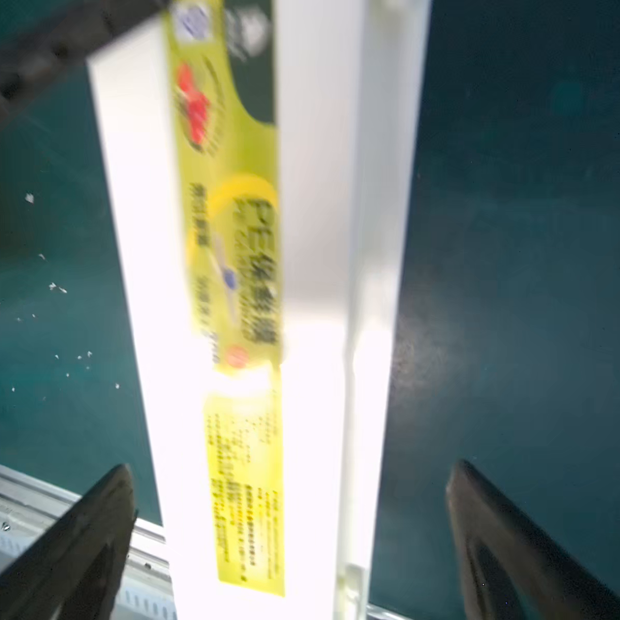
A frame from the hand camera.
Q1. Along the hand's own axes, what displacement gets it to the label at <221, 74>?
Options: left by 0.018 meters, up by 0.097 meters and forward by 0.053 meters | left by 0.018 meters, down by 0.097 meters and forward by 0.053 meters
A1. left by 0.018 meters, up by 0.097 meters and forward by 0.053 meters

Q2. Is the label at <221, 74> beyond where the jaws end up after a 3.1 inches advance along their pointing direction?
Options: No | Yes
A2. No

